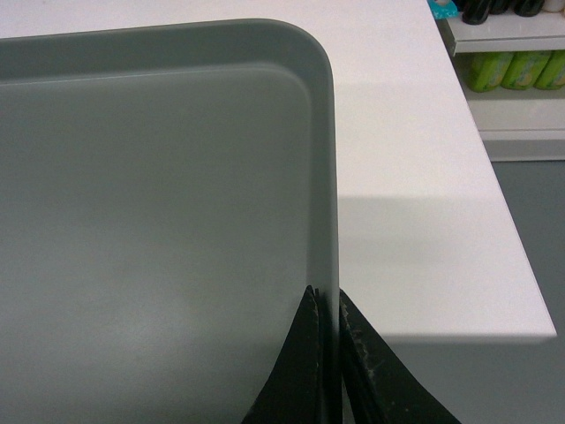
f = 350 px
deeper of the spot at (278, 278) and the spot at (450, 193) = the spot at (450, 193)
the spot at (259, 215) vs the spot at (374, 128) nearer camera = the spot at (259, 215)
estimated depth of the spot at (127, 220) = 0.122 m
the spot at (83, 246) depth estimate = 0.119 m
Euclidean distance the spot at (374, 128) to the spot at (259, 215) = 0.222 m
